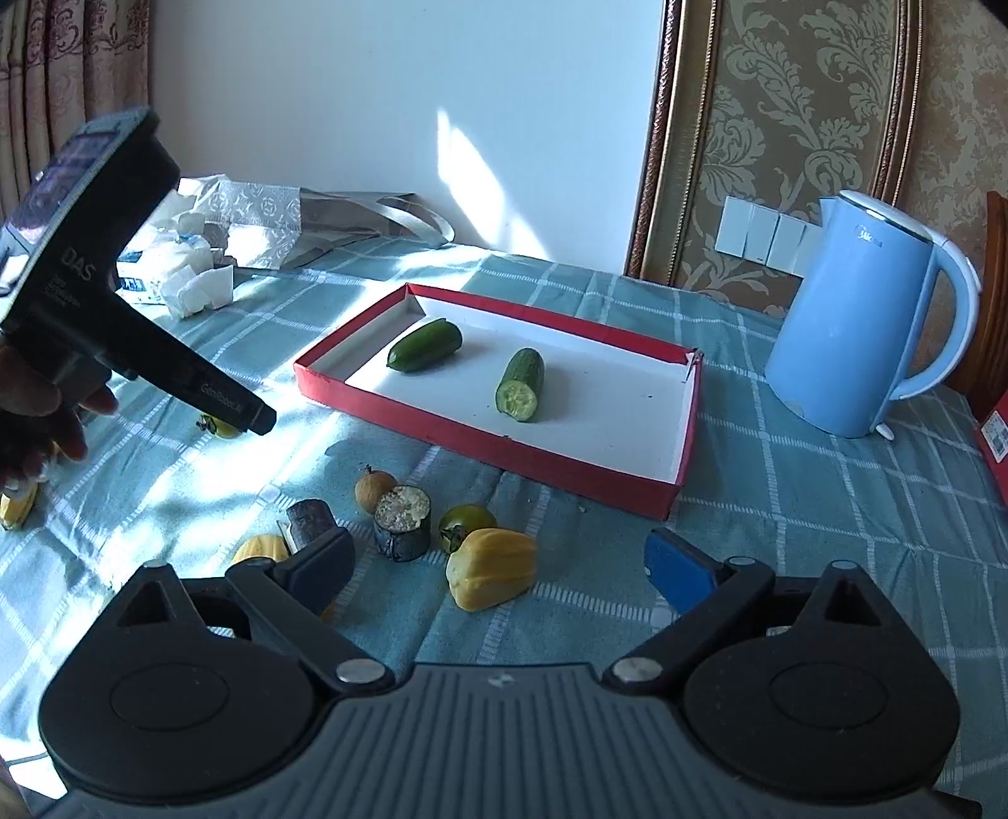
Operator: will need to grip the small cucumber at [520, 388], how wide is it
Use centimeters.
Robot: 3.2
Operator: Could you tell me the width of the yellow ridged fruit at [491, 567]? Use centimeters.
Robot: 5.1
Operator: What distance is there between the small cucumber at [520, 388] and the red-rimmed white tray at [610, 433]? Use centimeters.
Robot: 8.1
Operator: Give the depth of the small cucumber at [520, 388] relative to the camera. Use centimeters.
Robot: 36.1
